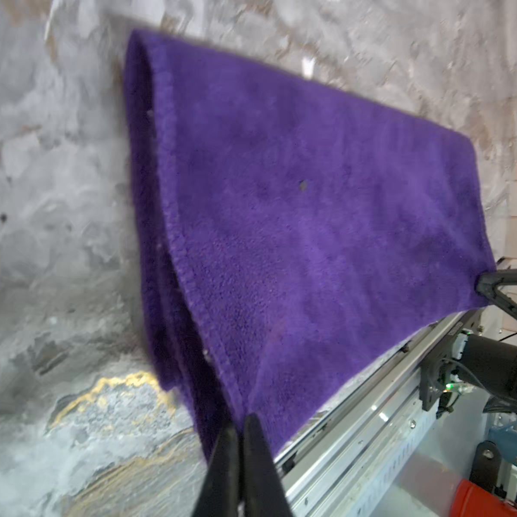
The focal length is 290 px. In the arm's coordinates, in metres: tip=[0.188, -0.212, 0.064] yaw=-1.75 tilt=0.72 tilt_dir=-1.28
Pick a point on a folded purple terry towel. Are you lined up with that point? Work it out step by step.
Folded purple terry towel: at (306, 201)
Spot straight below the gripper: (197, 396)
Offset right in the image ≈ 0.072 m
Offset up in the image ≈ 0.073 m
Image right, in the arm's axes = (cos(yaw), sin(yaw)) = (cos(-1.75), sin(-1.75)) = (-0.178, -0.984)
Image up, in the arm's axes = (-sin(yaw), cos(yaw)) = (0.984, -0.178)
Move = offset right × image right + offset up × image up = 0.072 × (-0.178, -0.984) + 0.073 × (0.984, -0.178) = (0.059, -0.084) m
New position = tip + move = (0.188, -0.212) + (0.059, -0.084) = (0.247, -0.296) m
Length of the move = √(0.059² + (-0.084)²) = 0.103 m
Lined up (within 0.02 m)? 0.103 ≥ 0.02, so no
